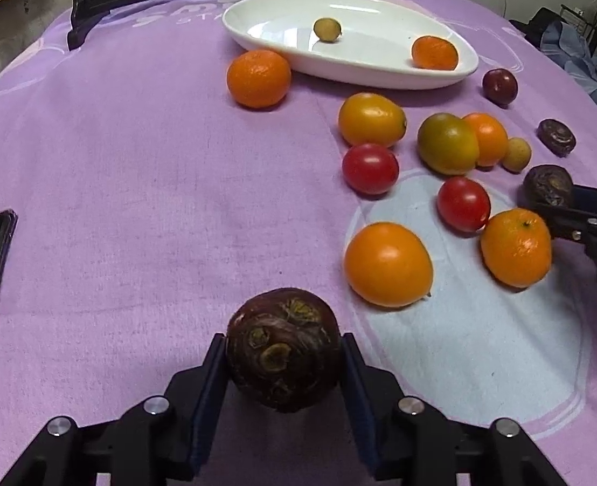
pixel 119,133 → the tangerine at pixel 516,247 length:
0.256 metres.
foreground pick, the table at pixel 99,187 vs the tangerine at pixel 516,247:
The tangerine.
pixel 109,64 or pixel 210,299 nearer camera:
Pixel 210,299.
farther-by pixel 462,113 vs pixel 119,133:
0.047 metres.
